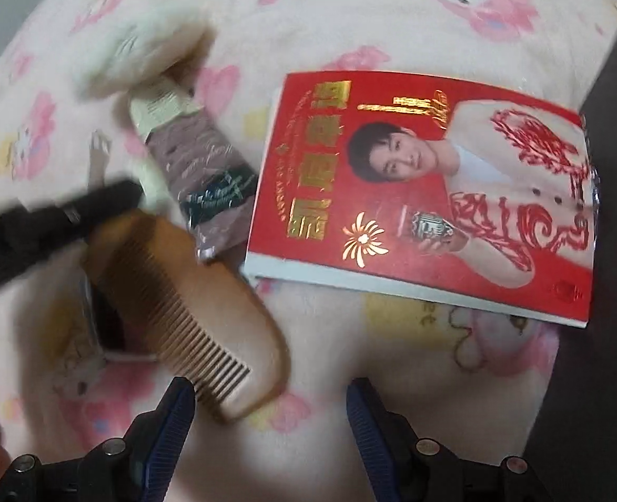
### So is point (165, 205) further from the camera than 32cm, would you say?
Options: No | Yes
No

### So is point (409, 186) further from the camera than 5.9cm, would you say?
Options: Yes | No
Yes

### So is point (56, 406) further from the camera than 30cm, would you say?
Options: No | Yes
No

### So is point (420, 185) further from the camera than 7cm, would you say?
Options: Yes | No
Yes

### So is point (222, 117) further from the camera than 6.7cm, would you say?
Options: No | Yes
Yes

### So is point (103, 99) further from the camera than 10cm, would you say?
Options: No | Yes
Yes

